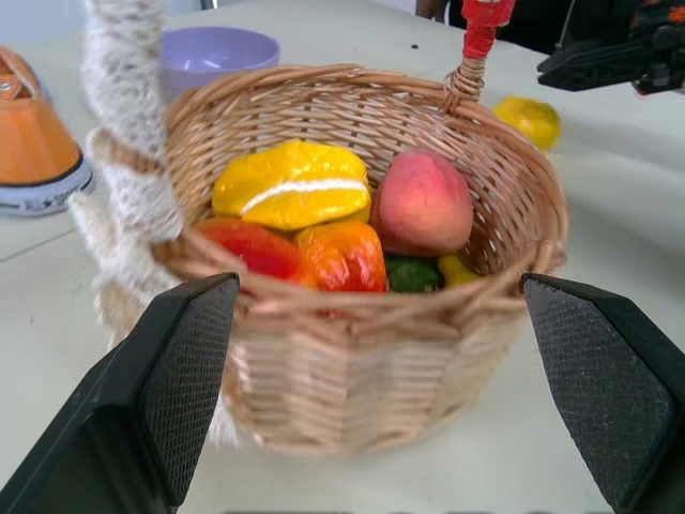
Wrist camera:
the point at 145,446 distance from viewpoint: 0.061 m
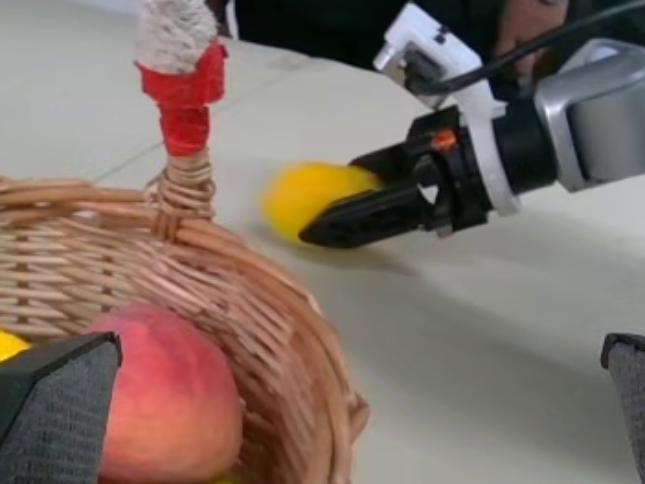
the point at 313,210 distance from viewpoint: 0.418 m
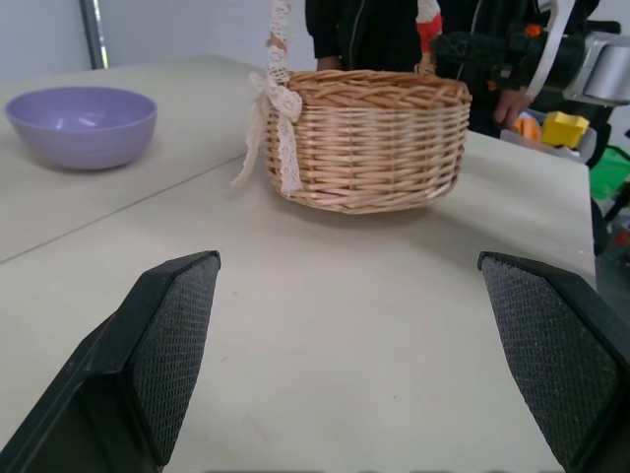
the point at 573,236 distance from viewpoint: 0.407 m
